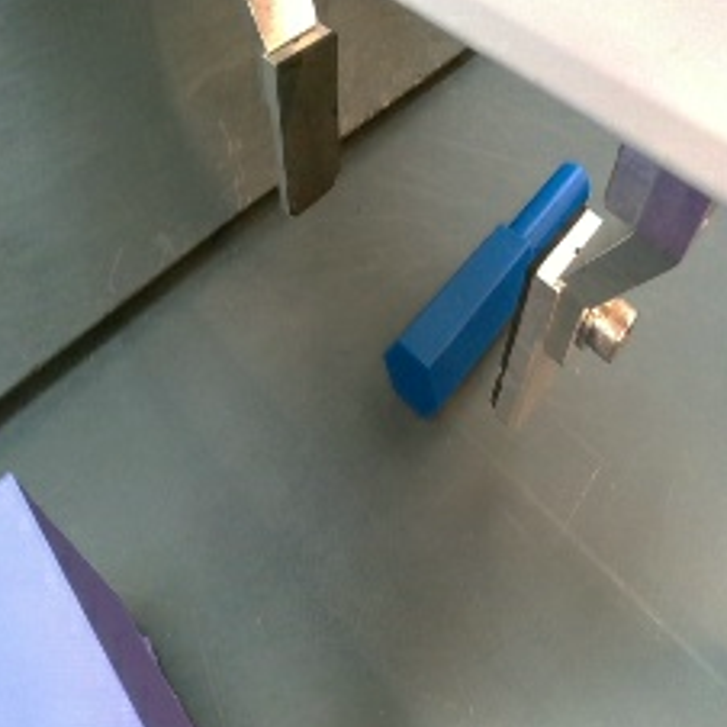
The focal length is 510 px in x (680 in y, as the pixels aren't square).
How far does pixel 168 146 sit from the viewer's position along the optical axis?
181 mm

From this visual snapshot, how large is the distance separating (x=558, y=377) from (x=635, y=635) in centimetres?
6.3

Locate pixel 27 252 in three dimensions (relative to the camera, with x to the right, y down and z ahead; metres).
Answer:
(-0.106, -0.026, 0.159)

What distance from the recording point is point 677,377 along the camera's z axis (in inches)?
6.52

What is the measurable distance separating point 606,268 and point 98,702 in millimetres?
106

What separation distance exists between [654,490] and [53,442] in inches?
7.25

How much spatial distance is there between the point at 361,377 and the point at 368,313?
0.022 meters

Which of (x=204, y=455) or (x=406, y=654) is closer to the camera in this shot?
(x=406, y=654)

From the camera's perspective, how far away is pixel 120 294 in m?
0.172

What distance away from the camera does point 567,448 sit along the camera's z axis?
0.153 metres

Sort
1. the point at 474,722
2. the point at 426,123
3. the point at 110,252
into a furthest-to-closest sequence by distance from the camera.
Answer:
the point at 426,123 → the point at 110,252 → the point at 474,722

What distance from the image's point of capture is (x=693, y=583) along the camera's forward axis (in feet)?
0.436

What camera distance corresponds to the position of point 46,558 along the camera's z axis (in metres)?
0.083

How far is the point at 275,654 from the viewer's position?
0.416 ft

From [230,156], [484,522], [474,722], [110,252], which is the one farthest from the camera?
[230,156]

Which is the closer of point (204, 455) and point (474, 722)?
point (474, 722)

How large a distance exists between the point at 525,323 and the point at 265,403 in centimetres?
8.5

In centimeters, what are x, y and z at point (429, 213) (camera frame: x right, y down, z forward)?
(2.7, -4.6, 20.6)

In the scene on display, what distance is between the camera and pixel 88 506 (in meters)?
0.147

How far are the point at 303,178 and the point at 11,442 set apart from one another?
11.2 cm

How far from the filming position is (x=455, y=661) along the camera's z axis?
125 millimetres

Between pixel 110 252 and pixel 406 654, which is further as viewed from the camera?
pixel 110 252

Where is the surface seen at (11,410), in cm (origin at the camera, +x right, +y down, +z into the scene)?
(-11.5, 1.1, 16.4)
